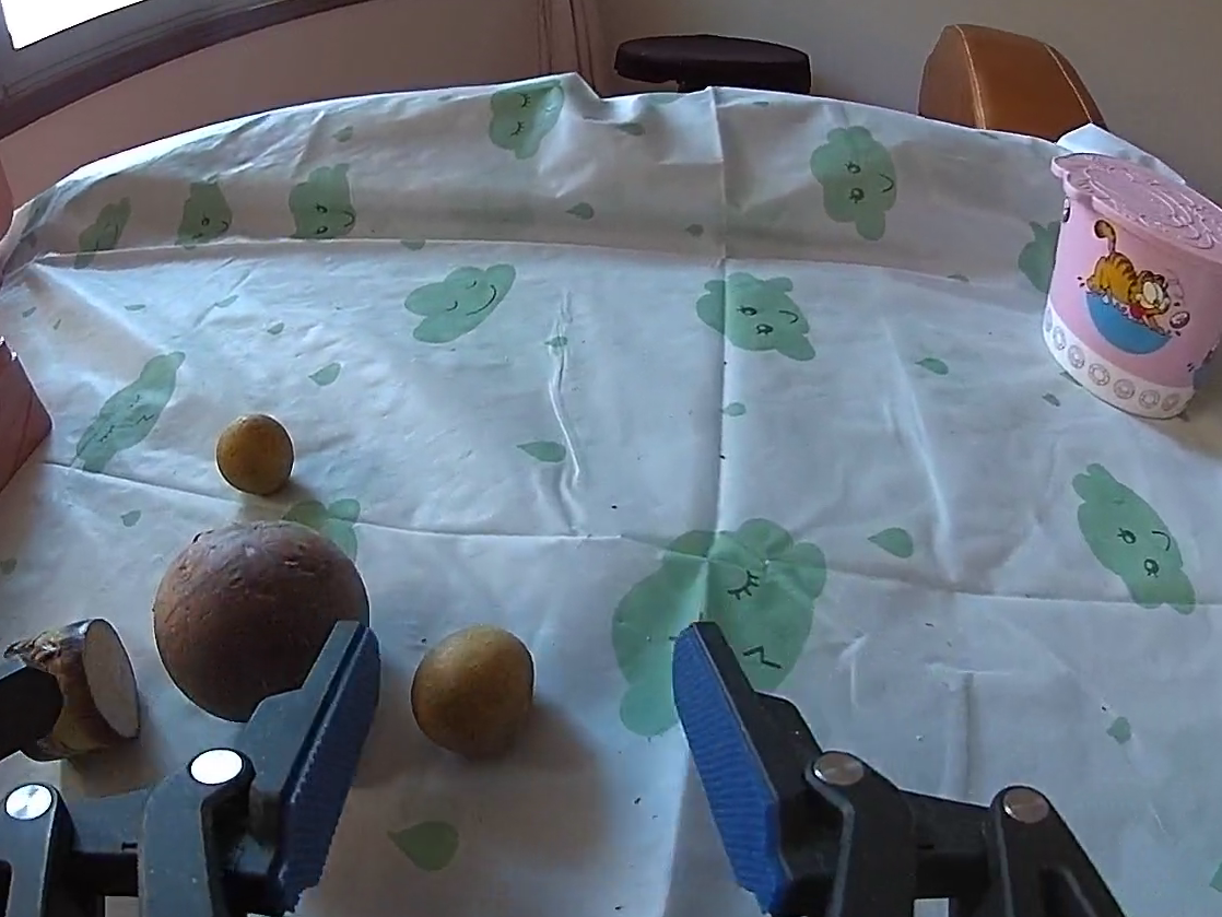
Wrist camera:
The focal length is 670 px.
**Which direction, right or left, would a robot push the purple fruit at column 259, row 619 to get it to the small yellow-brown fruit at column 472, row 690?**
Right.

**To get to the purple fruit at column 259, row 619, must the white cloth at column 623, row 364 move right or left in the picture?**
Left.

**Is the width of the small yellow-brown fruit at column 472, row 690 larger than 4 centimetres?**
No.

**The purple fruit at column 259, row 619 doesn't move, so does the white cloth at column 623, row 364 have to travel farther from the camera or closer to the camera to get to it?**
Closer.

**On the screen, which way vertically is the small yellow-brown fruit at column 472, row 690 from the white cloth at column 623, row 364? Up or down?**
Down.

